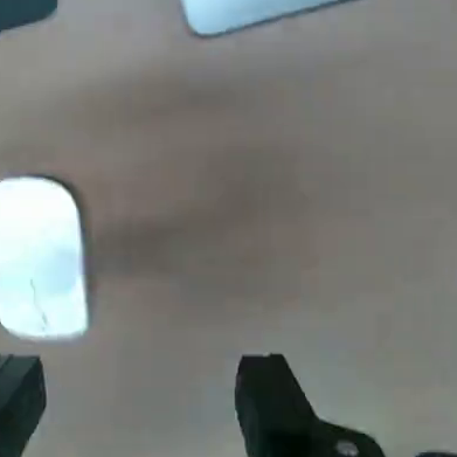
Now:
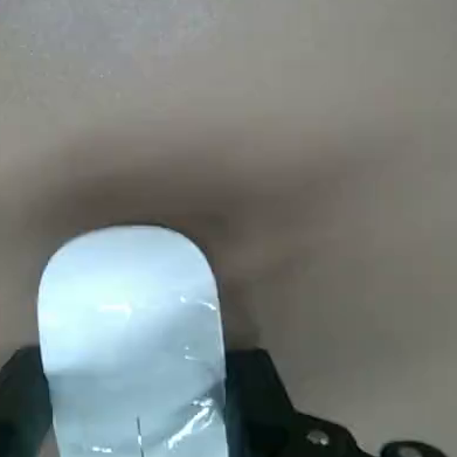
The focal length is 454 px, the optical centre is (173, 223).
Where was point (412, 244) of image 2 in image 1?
[213, 211]
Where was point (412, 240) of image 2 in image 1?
[213, 208]
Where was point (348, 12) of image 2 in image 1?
[185, 78]
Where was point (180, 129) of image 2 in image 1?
[84, 129]
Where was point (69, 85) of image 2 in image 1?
[20, 96]
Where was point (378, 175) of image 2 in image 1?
[196, 171]
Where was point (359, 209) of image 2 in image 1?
[184, 188]
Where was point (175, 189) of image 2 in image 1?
[79, 163]
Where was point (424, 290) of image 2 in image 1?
[219, 237]
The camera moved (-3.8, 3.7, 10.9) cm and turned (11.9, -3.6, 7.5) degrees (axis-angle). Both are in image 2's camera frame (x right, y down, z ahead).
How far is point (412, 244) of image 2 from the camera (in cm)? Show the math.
In image 1: (213, 211)
Lens distortion: small
Without the rotation = (213, 211) rotated by (-11.9, 3.6, -7.5) degrees = (247, 299)
Shift in x = 247 − 412 = -165 px
Pixels from centre = 247 − 173 = 74 px
Depth = (focal length × move right − pixels from centre × move ahead) ÷ shift = (454 × (-3.8) − 74 × 10.9) ÷ (-165) = (-1725.2 − 806.6) ÷ (-165) = -2531.8 ÷ (-165) = 15.3 cm
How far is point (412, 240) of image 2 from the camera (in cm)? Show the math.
In image 1: (213, 208)
Lens distortion: small
Without the rotation = (213, 208) rotated by (-11.9, 3.6, -7.5) degrees = (247, 296)
Shift in x = 247 − 412 = -165 px
Pixels from centre = 247 − 173 = 74 px
Depth = (focal length × move right − pixels from centre × move ahead) ÷ shift = (454 × (-3.8) − 74 × 10.9) ÷ (-165) = (-1725.2 − 806.6) ÷ (-165) = -2531.8 ÷ (-165) = 15.3 cm
